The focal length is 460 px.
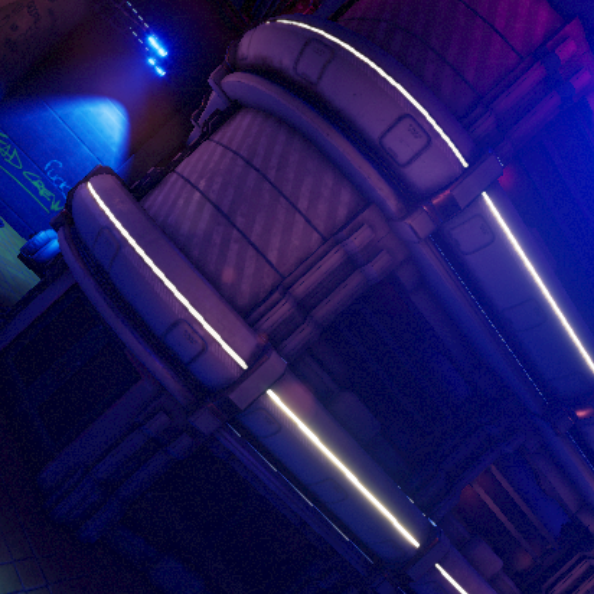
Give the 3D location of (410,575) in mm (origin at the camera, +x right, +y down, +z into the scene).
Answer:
(2093, 5282, 8839)

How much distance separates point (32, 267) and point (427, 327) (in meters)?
14.0

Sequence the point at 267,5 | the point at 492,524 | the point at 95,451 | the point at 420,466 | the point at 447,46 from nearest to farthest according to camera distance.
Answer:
the point at 95,451 < the point at 447,46 < the point at 420,466 < the point at 492,524 < the point at 267,5

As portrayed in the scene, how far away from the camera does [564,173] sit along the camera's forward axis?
9.69m

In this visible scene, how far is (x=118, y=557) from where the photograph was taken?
8.10 m

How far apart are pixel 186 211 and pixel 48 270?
3469 millimetres

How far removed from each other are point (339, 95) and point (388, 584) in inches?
352

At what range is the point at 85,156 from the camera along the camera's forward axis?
18417 mm

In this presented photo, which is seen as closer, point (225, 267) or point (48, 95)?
point (225, 267)

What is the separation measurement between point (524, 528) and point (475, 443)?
3.38m

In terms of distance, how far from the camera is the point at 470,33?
8702 millimetres

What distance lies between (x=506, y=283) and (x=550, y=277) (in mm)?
842

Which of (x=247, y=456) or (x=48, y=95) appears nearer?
(x=247, y=456)

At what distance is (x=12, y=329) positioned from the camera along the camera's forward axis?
912 centimetres

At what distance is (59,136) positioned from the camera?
59.0ft

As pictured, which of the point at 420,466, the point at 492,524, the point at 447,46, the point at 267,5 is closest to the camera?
the point at 447,46

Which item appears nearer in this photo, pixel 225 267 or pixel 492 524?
pixel 225 267

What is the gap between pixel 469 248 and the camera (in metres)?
8.16

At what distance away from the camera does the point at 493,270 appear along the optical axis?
327 inches

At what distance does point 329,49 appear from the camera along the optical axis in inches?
304

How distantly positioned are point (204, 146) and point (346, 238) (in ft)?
12.6

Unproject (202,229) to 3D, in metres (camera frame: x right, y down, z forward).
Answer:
(-1.73, -1.20, 8.19)

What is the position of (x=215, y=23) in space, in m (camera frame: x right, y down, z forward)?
(-3.44, -11.21, 19.07)
